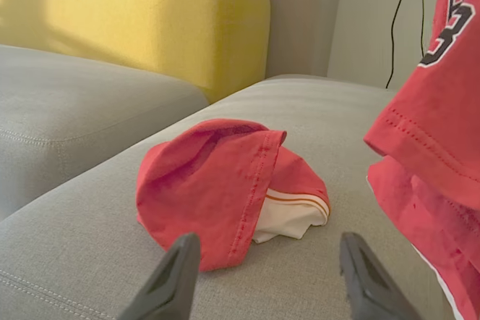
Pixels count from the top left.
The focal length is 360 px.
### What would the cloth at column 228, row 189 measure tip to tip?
Approx. 7.6 inches.

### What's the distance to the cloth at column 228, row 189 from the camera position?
Approx. 13.5 inches.

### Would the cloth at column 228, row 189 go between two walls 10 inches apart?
Yep.

